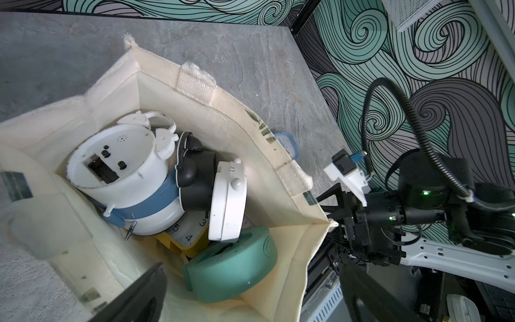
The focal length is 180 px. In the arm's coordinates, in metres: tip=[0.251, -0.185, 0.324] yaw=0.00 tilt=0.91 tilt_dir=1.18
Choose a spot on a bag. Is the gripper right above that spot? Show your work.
Bag: at (54, 223)
Spot straight below the gripper: (192, 246)
Error right in the image: about -0.115 m
Error up in the image: about 0.022 m
Image right, in the arm's axes = (cos(yaw), sin(yaw)) = (cos(0.00), sin(0.00)) = (1.000, 0.000)
Image up, in the arm's axes = (-sin(yaw), cos(yaw)) = (0.000, 1.000)
Move = error right * image right + error up * image up = -0.115 * (1.000, 0.000) + 0.022 * (0.000, 1.000) = (-0.115, 0.022) m
Target = tip + move = (0.251, -0.185) + (-0.115, 0.022) = (0.136, -0.163) m
Distance to move = sqrt((-0.115)^2 + 0.022^2) = 0.117 m
Lined up (within 0.02 m)? 0.117 >= 0.02, so no
